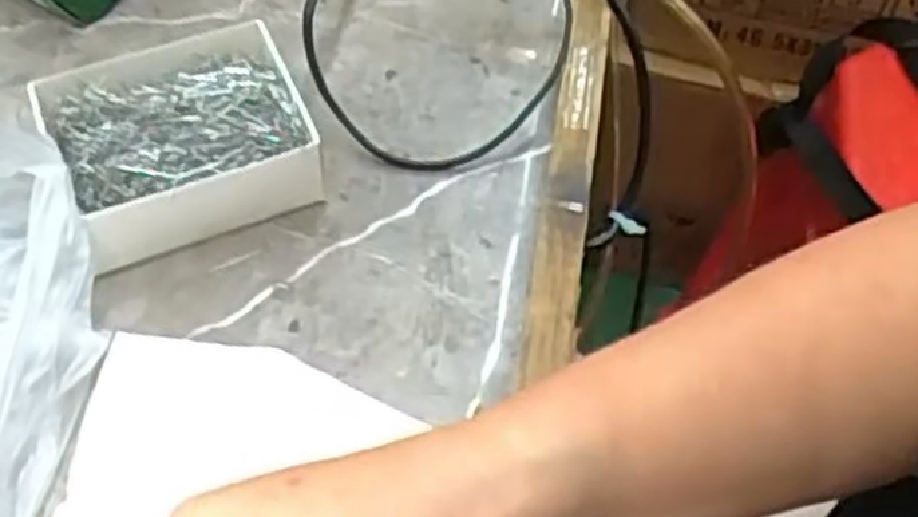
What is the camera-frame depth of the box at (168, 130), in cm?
44.9
